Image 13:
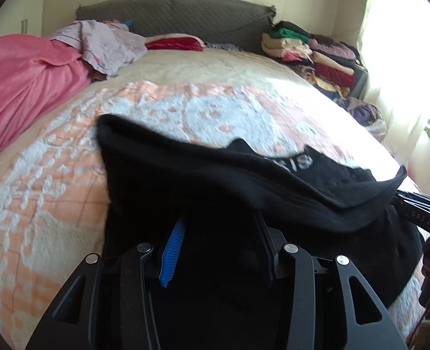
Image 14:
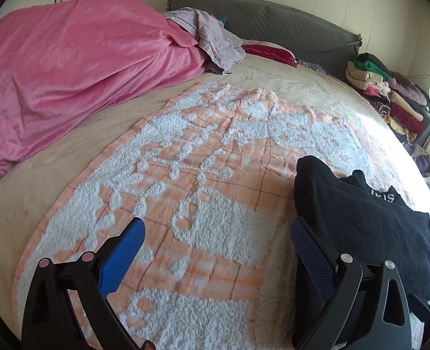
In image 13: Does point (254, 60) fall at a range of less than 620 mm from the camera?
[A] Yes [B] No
[B] No

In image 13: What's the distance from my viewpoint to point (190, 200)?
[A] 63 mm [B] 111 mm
[B] 111 mm

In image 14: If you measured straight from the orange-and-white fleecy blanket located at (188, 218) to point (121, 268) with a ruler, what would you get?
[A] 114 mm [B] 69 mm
[A] 114 mm

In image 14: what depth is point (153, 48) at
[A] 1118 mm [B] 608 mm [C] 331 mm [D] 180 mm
[C] 331 mm

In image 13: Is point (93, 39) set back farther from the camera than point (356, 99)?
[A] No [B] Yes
[A] No

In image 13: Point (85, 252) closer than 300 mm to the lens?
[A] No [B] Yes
[B] Yes

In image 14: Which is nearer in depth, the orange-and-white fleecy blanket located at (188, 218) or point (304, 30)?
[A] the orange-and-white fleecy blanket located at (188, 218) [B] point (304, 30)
[A] the orange-and-white fleecy blanket located at (188, 218)

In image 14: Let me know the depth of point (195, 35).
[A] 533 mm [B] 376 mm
[A] 533 mm

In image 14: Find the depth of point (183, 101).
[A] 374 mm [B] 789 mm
[A] 374 mm

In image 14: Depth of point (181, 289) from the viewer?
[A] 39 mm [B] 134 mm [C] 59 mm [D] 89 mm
[B] 134 mm

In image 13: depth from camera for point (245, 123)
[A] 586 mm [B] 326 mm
[B] 326 mm

